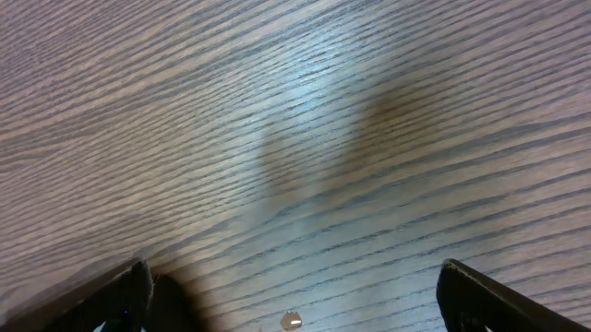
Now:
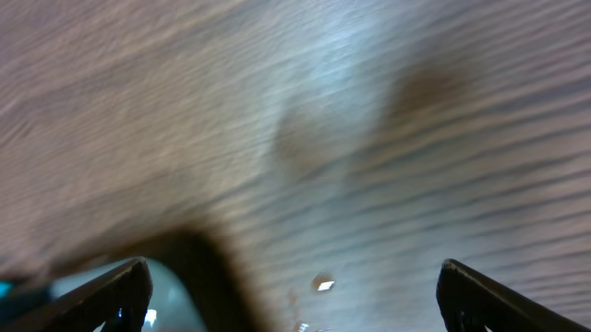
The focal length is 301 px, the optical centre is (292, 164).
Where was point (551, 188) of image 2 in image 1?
[487, 223]
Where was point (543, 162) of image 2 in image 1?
[478, 200]
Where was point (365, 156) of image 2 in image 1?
[324, 198]
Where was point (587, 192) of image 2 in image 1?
[515, 225]
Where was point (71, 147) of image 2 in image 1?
[35, 195]
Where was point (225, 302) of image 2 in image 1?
out of view
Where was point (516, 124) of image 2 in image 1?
[453, 168]
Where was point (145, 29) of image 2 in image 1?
[115, 84]
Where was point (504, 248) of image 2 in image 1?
hidden
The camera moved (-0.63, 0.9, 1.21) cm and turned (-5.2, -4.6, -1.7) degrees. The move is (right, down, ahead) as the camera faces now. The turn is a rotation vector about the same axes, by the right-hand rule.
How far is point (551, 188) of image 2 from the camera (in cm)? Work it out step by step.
Match in image 1: (487, 223)
Lens distortion: small
With the camera's turn undone = (487, 223) rotated by (5.2, 4.6, 1.7) degrees = (518, 204)
Disparity in x = 518 - 551 = -33 px
Pixels from centre = 518 - 292 = 226 px
Depth = (focal length * move right - pixels from centre * move ahead) / disparity = (301 * (-0.63) - 226 * 1.21) / (-33) = (-189.63 - 273.46) / (-33) = -463.09 / (-33) = 14.0 cm
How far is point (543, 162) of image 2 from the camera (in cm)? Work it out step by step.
Match in image 1: (478, 200)
Lens distortion: small
With the camera's turn undone = (478, 200) rotated by (5.2, 4.6, 1.7) degrees = (511, 180)
Disparity in x = 511 - 543 = -32 px
Pixels from centre = 511 - 292 = 219 px
Depth = (focal length * move right - pixels from centre * move ahead) / disparity = (301 * (-0.63) - 219 * 1.21) / (-32) = (-189.63 - 264.99) / (-32) = -454.62 / (-32) = 14.2 cm
